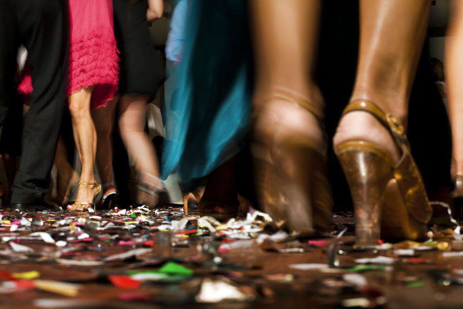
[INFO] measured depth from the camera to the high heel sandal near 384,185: 38.6 inches
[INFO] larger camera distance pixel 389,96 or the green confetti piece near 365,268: pixel 389,96
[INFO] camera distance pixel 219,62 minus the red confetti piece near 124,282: 27.3 inches
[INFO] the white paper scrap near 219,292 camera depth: 26.7 inches
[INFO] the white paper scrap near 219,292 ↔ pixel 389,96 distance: 17.3 inches
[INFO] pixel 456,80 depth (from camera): 56.0 inches
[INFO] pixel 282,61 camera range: 42.8 inches
